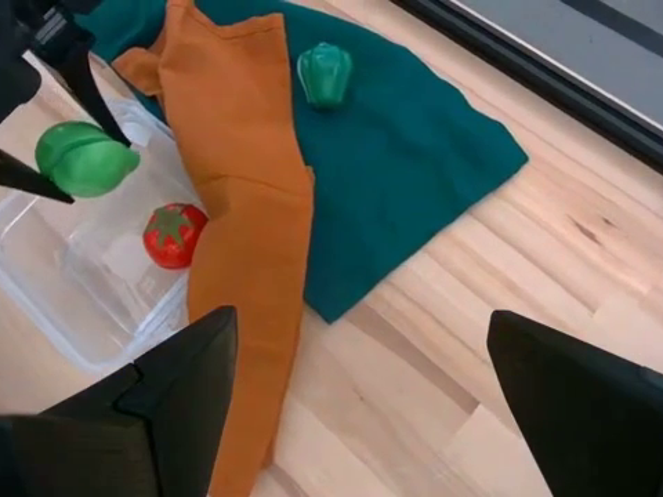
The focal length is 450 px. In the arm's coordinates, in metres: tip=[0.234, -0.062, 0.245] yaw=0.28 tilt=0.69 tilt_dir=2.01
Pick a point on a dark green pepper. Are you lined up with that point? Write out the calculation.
Dark green pepper: pixel (325, 72)
Spot straight below the gripper: (374, 378)
Gap right in the image ≈ -0.031 m
Gap up in the image ≈ 0.253 m
Image right, in the arm's axes = (cos(yaw), sin(yaw)) = (cos(0.28), sin(0.28)) = (0.961, 0.276)
Image up, in the arm's axes = (-sin(yaw), cos(yaw)) = (-0.276, 0.961)
Move = gap right × image right + gap up × image up = -0.031 × (0.961, 0.276) + 0.253 × (-0.276, 0.961) = (-0.100, 0.235) m
Goal = tip + move = (0.234, -0.062) + (-0.100, 0.235) = (0.134, 0.173) m
Distance to move = √((-0.100)² + 0.235²) = 0.255 m
Lined up (within 0.02 m)? 0.255 ≥ 0.02, so no
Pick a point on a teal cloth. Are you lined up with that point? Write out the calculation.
Teal cloth: pixel (419, 153)
Spot straight below the gripper: (374, 378)
Gap right in the image ≈ 0.046 m
Gap up in the image ≈ 0.190 m
Image right, in the arm's axes = (cos(yaw), sin(yaw)) = (cos(0.28), sin(0.28)) = (0.961, 0.276)
Image up, in the arm's axes = (-sin(yaw), cos(yaw)) = (-0.276, 0.961)
Move = gap right × image right + gap up × image up = 0.046 × (0.961, 0.276) + 0.190 × (-0.276, 0.961) = (-0.008, 0.195) m
Goal = tip + move = (0.234, -0.062) + (-0.008, 0.195) = (0.226, 0.133) m
Distance to move = √((-0.008)² + 0.195²) = 0.195 m
Lined up (within 0.02 m)? 0.195 ≥ 0.02, so no
